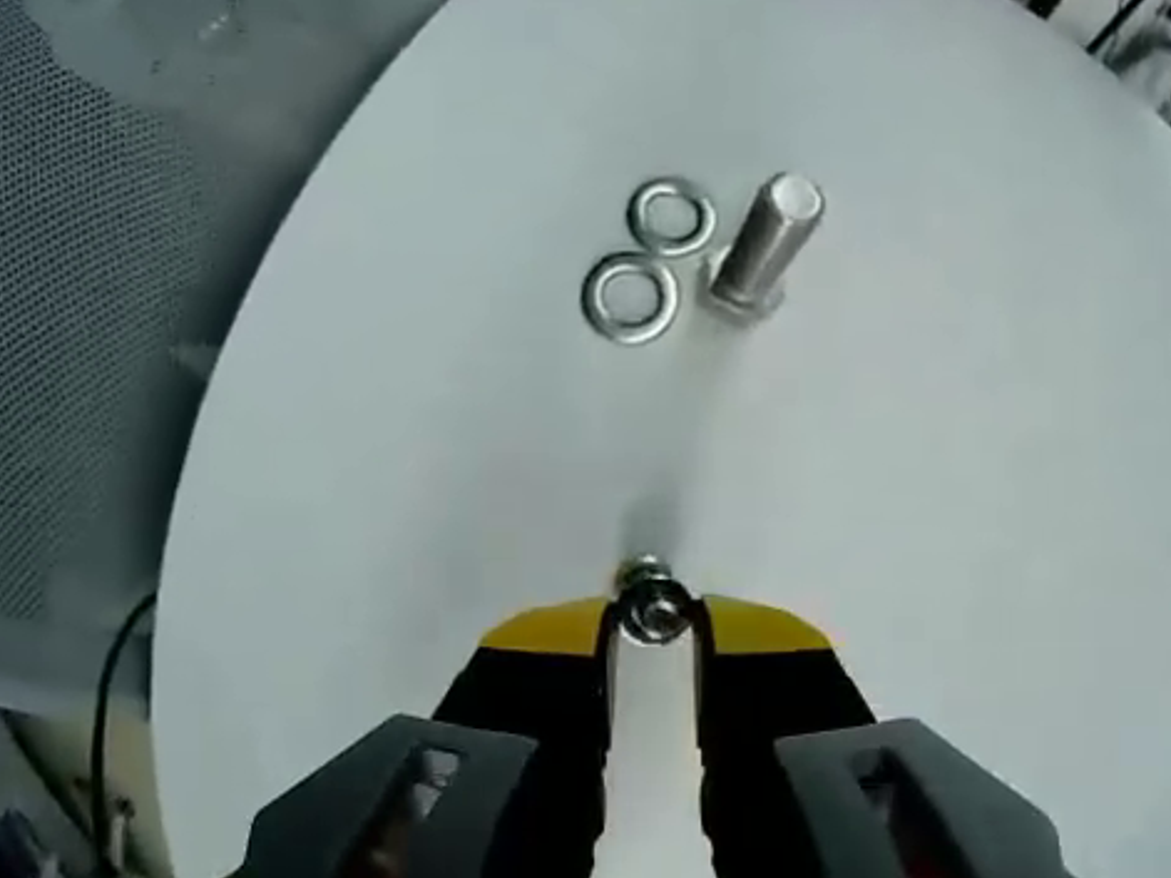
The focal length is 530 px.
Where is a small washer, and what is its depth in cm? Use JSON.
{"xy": [615, 267], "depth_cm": 19.6}
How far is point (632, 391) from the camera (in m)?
0.19
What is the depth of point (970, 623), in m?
0.17
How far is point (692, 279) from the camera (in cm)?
19.9
